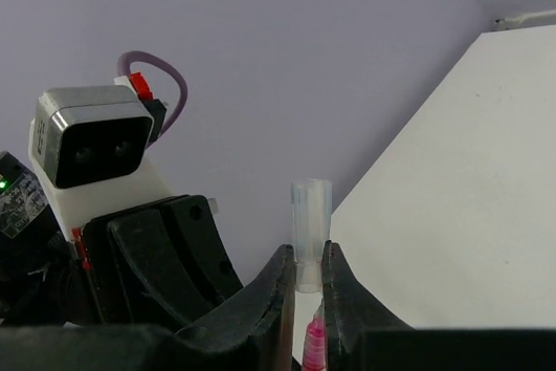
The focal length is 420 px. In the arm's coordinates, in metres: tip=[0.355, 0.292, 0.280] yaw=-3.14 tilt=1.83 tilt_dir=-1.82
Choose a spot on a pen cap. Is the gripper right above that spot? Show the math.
Pen cap: pixel (310, 194)
Where the gripper would land: (311, 253)
Offset right in the image ≈ 0.015 m
Offset up in the image ≈ 0.005 m
Image right, in the arm's axes = (cos(yaw), sin(yaw)) = (cos(-3.14), sin(-3.14)) = (-1.000, -0.002)
Image up, in the arm's axes = (-sin(yaw), cos(yaw)) = (0.002, -1.000)
Move = offset right × image right + offset up × image up = 0.015 × (-1.000, -0.002) + 0.005 × (0.002, -1.000) = (-0.015, -0.005) m
Goal = tip + move = (0.355, 0.292) + (-0.015, -0.005) = (0.340, 0.287) m
Distance to move = √((-0.015)² + (-0.005)²) = 0.016 m
Lined up (within 0.02 m)? 0.016 < 0.02, so yes
